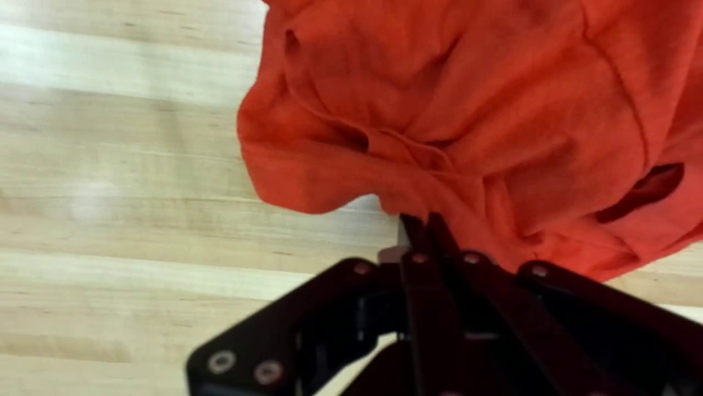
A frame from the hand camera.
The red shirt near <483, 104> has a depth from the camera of 7 in.
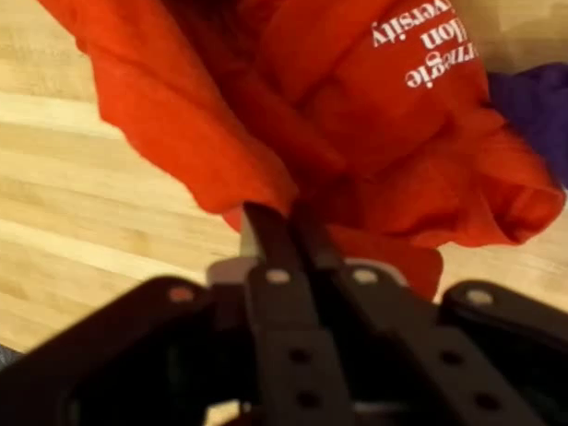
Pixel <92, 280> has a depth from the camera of 22 in.
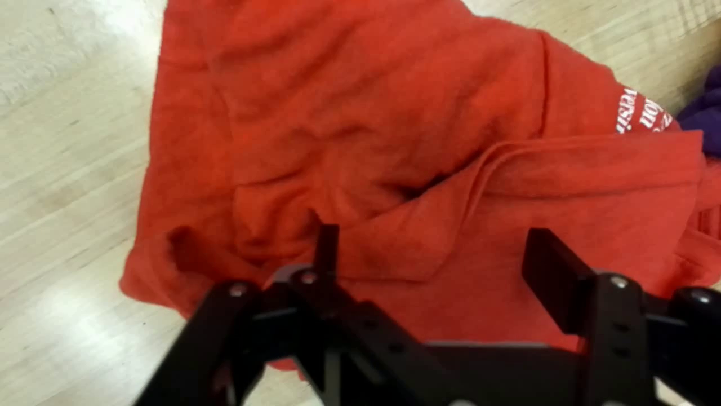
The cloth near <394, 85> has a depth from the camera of 6 in.
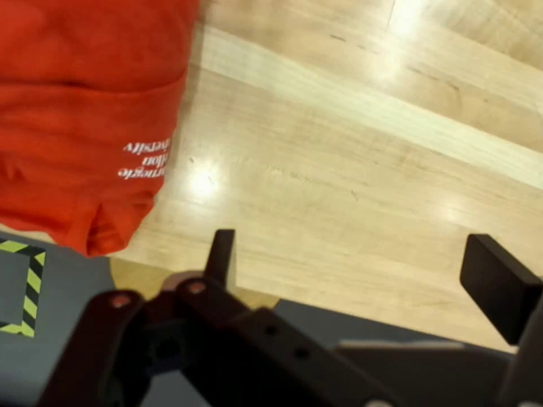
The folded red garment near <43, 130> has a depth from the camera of 10 in.
